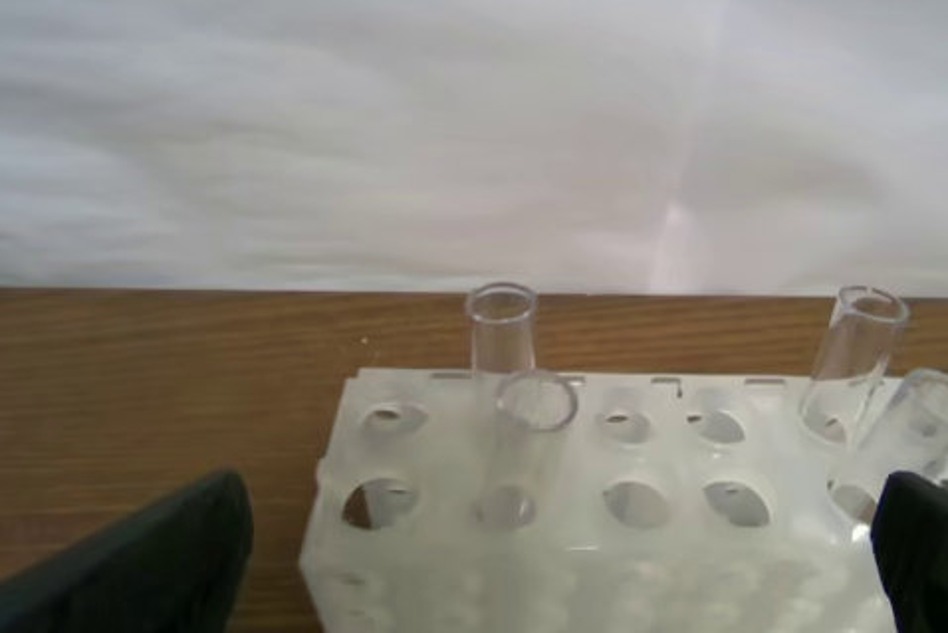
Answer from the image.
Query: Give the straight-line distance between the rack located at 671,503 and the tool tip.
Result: about 0.080 m
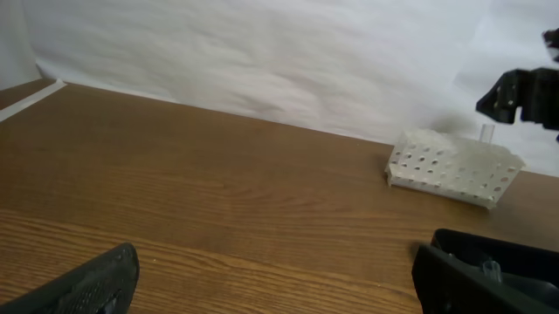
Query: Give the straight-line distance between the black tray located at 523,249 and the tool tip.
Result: about 0.386 m
